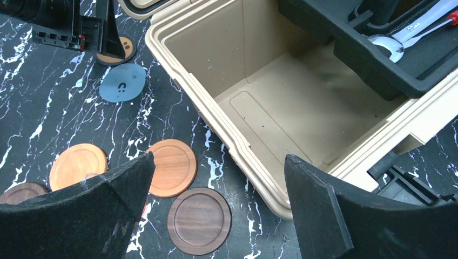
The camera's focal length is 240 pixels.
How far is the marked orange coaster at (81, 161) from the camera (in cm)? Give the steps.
Actual span ≈ 8.9 cm
Edge pixels: (50, 174), (104, 153)
Span in pixels = √((104 − 50)² + (174 − 153)²) = 58 px
Depth = focal length × actual span / span in pixels = 240 × 8.9 / 58 = 36.8 cm
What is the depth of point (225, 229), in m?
0.313
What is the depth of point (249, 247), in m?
0.309
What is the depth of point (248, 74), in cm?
39.7
